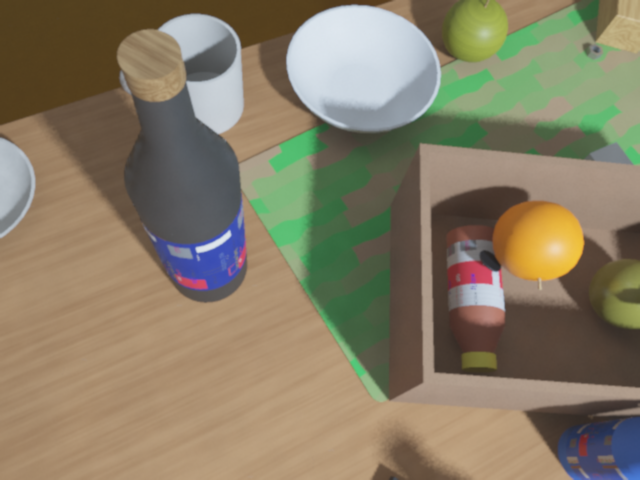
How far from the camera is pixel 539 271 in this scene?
0.47 meters

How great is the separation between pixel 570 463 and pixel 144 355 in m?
0.39

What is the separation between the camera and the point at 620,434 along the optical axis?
423 millimetres

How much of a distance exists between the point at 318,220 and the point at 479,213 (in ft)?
0.55

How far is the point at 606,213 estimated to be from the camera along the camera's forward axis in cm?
55.7

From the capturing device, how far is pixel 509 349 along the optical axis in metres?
0.53

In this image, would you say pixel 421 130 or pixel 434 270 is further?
pixel 421 130

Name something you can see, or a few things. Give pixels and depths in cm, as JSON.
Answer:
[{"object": "bottle", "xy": [182, 174], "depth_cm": 33.1}]

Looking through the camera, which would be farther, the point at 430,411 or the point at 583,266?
the point at 583,266

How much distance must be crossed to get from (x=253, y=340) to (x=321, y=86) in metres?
0.30

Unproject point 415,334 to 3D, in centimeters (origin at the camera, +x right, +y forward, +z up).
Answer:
(7.4, 43.1, -7.3)

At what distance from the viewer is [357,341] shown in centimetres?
52.5

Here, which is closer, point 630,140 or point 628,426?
point 628,426

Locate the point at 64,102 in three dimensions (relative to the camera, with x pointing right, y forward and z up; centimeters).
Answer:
(-65.9, 143.2, 35.5)

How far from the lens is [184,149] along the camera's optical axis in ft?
1.05

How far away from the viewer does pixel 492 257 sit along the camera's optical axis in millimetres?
510

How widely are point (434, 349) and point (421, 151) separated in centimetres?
18.9

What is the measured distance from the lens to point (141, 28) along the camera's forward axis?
1.54 meters
